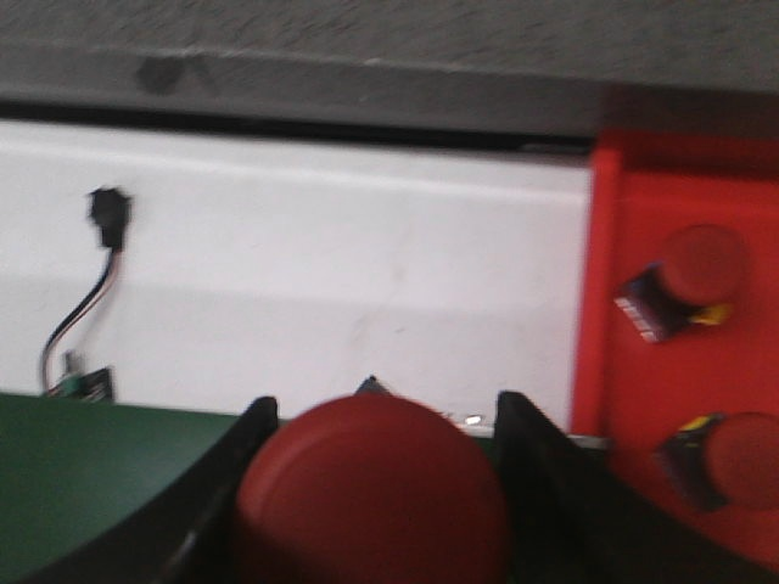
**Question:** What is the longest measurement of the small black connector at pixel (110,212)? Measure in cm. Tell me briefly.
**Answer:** I'd guess 3.8 centimetres.

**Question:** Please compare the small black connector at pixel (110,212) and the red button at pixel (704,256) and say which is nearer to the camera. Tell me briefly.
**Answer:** The red button is nearer the lens.

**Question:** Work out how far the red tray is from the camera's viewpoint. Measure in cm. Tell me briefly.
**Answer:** Estimated at 35.6 centimetres.

